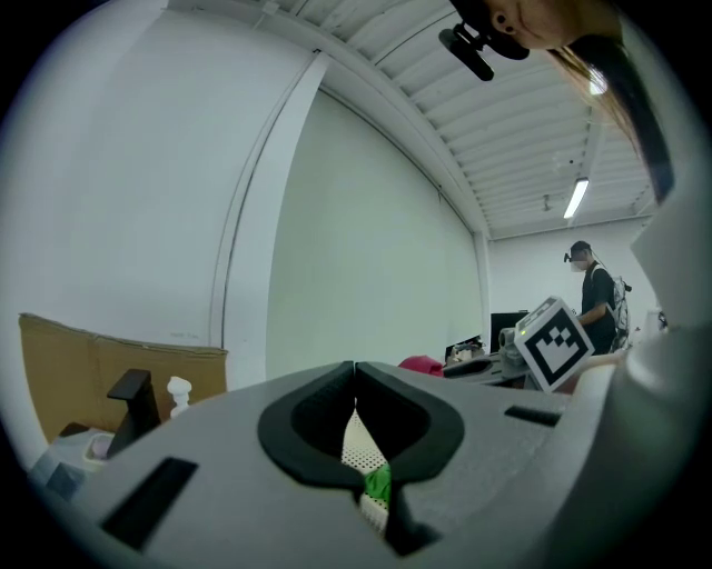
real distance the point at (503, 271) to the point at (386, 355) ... 4.14 meters
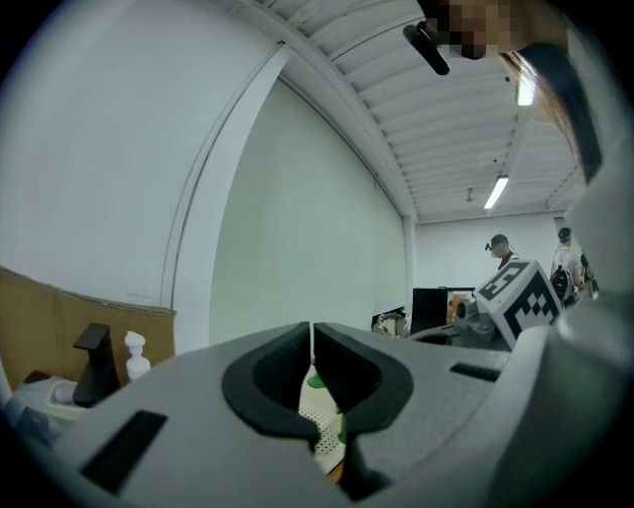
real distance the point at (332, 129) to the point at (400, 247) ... 2.64 meters
